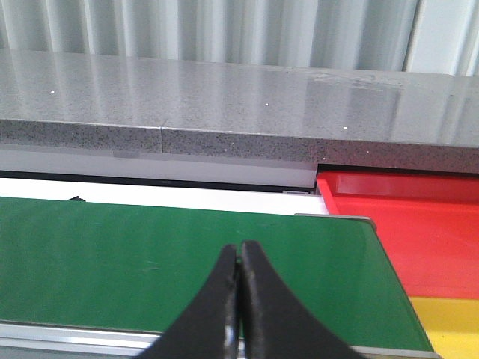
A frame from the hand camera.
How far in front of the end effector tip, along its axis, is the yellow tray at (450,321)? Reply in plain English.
That'd be 16.3 centimetres.
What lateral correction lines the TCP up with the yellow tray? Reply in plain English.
18.3 centimetres to the right to line up with the yellow tray.
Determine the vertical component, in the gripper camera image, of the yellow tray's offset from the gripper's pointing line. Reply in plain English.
Moving 16.7 centimetres down aligns it.
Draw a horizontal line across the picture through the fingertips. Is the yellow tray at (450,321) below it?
Yes.
